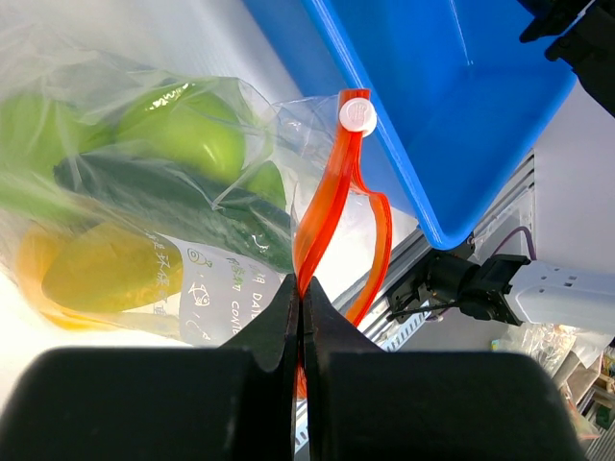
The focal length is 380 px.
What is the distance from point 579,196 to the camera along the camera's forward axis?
0.67 m

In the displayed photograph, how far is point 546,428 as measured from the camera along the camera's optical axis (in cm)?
2.9

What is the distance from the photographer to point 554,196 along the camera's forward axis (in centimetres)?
71.1

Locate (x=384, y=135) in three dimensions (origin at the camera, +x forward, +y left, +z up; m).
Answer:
(0.285, -0.058, 0.075)

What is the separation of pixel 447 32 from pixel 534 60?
11.1 centimetres

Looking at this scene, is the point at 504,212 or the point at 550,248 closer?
the point at 504,212

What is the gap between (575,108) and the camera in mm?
592

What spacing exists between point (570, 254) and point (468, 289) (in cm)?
41.1

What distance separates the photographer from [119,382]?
31mm

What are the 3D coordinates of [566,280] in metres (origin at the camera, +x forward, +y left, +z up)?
(0.412, -0.287, -0.052)

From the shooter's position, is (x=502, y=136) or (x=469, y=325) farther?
(x=469, y=325)

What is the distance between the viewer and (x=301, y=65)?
320 millimetres

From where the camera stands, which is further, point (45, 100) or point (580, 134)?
point (580, 134)

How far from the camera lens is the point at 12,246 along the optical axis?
261 millimetres

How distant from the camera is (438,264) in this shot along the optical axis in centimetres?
56.2

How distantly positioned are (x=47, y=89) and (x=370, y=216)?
1.151ft

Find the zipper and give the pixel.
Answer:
[332, 191]

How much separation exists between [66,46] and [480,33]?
0.45 meters
